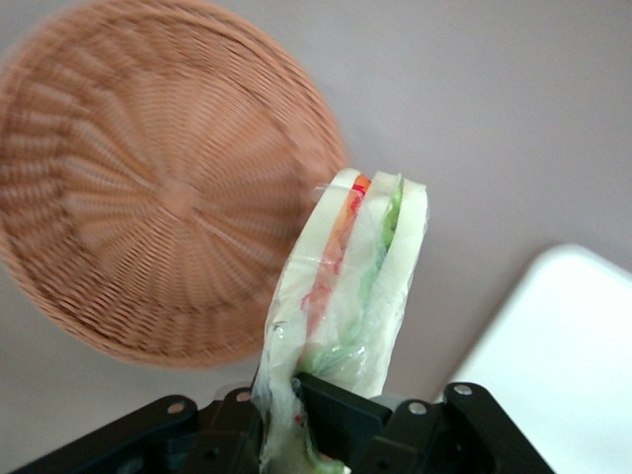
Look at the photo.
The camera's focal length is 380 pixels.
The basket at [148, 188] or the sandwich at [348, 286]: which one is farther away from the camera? The basket is the farther one.
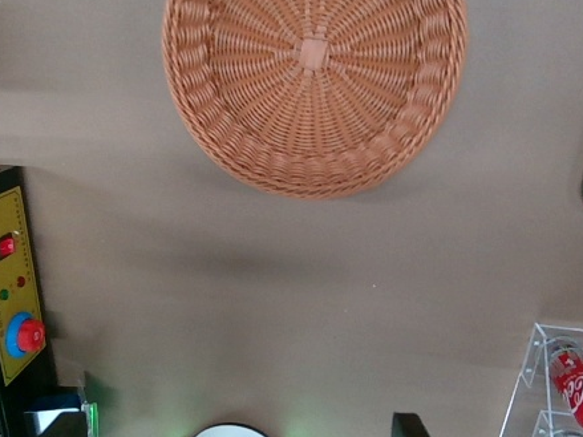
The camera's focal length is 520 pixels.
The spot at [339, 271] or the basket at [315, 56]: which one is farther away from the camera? The spot at [339, 271] is the farther one.
